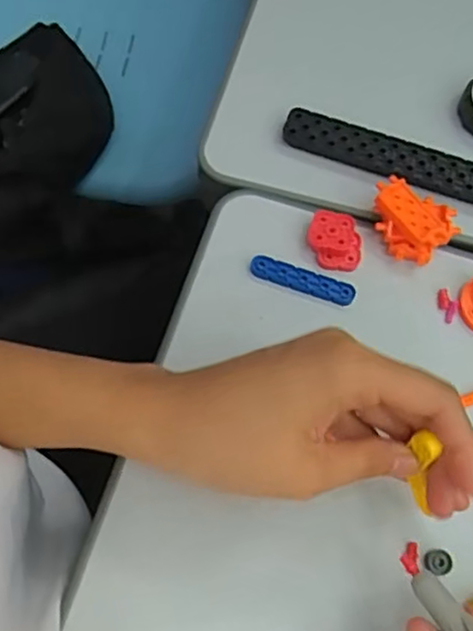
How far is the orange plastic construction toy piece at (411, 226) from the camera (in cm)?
38.2
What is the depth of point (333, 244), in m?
0.375
